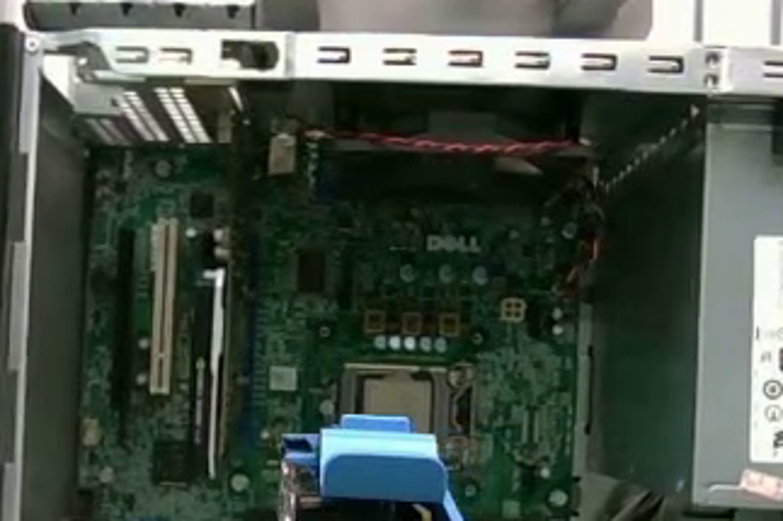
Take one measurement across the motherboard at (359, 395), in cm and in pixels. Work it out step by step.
Physical span ≈ 24.3 cm
Edge pixels: (84, 385), (576, 404)
Apparent span = √((576 − 84)² + (404 − 385)²) = 492 px
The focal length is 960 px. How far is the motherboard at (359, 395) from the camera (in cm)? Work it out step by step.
Depth = focal length × physical span / apparent span = 960 × 24.3 / 492 = 47.4 cm
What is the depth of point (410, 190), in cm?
40.0
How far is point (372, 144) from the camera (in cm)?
33.5
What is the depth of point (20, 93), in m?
0.330
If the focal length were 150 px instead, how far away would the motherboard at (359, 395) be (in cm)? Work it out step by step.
Depth = focal length × physical span / apparent span = 150 × 24.3 / 492 = 7.4 cm
